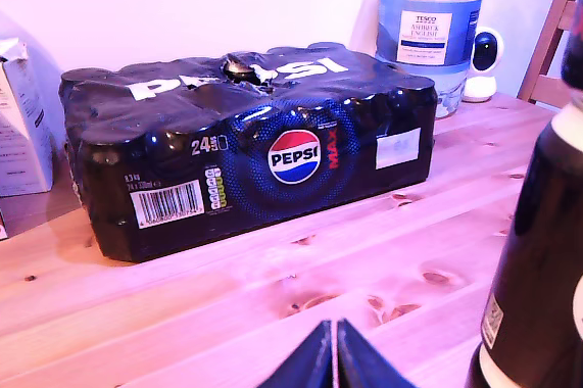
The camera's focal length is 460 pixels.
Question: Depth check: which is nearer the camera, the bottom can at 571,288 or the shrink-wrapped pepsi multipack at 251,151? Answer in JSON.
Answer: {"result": "bottom can"}

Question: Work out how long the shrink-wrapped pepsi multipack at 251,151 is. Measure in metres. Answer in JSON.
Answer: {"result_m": 0.384}

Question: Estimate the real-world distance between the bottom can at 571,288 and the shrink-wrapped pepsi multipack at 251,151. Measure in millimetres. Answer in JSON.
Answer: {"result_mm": 338}

